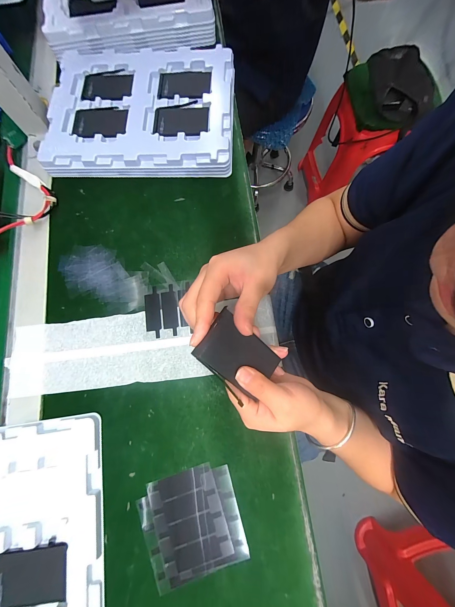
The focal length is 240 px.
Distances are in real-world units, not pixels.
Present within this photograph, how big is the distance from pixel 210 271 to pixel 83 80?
42.2cm

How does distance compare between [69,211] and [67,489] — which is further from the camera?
[69,211]

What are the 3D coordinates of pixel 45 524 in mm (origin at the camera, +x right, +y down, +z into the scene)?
(-198, 240, 256)

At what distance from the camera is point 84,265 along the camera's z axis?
32.8 cm

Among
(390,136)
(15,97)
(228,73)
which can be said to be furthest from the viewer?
(390,136)

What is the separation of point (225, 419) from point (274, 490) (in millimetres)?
90

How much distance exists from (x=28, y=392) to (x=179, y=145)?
38.5 centimetres

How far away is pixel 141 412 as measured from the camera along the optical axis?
28.5 cm

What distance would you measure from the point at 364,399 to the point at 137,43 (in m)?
0.623

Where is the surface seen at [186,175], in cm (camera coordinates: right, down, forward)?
(-6.1, -19.3, 35.3)

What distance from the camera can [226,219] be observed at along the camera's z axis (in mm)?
342

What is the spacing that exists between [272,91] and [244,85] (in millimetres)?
85

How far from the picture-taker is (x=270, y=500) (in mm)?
259

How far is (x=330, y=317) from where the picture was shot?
0.340 metres

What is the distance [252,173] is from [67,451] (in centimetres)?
120.9

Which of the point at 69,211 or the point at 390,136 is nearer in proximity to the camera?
the point at 69,211

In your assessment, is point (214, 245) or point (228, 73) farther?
point (228, 73)

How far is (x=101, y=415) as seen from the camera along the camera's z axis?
285mm

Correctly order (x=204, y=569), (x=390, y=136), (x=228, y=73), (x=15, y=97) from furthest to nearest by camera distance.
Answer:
(x=390, y=136) > (x=228, y=73) > (x=15, y=97) > (x=204, y=569)

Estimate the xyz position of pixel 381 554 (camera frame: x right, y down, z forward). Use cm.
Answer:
(50.6, 82.5, 77.3)

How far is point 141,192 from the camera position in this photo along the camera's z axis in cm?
35.6

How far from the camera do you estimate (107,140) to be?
0.347 metres

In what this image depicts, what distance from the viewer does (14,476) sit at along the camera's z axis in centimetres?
26.6
